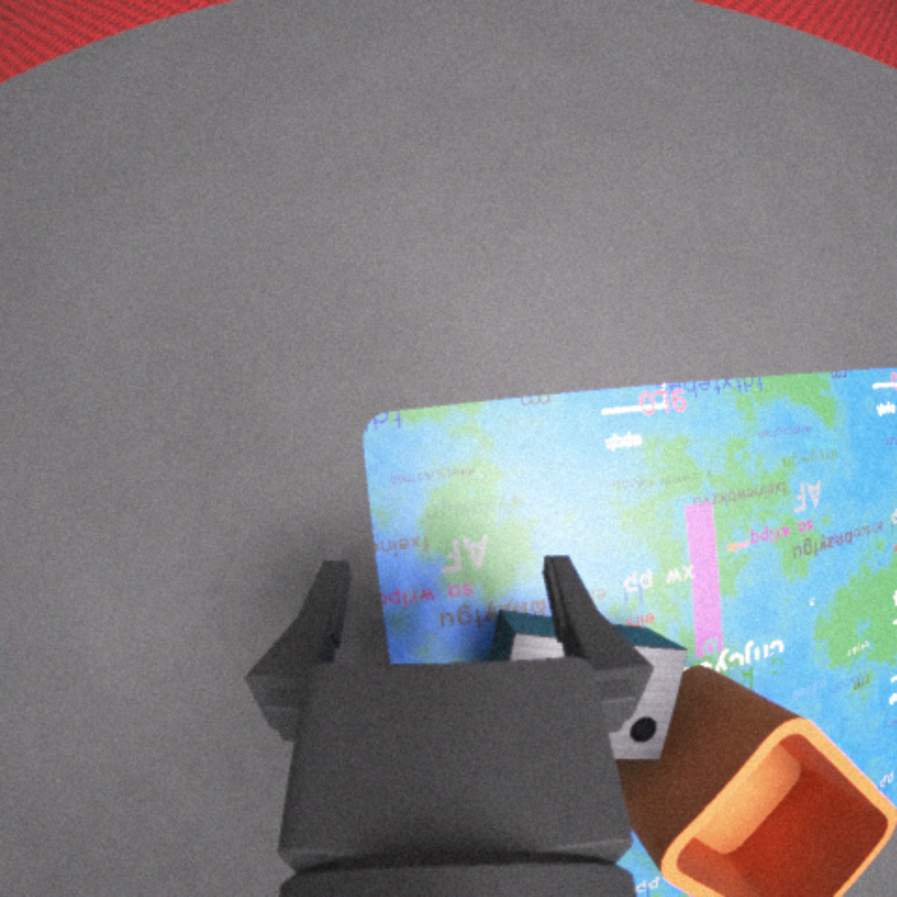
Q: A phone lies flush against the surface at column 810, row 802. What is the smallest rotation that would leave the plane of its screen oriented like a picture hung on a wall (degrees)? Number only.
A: 0
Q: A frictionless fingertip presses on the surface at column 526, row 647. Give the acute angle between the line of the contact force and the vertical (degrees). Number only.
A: 0
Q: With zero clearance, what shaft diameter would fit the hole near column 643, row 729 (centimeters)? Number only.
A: 1.2
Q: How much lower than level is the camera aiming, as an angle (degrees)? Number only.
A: 84
